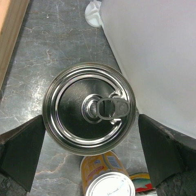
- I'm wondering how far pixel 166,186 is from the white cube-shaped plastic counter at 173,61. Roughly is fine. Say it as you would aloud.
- eighty-nine millimetres
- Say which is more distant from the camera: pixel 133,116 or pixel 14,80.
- pixel 14,80
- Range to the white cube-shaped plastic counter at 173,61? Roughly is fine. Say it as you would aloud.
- one hundred twenty-six millimetres
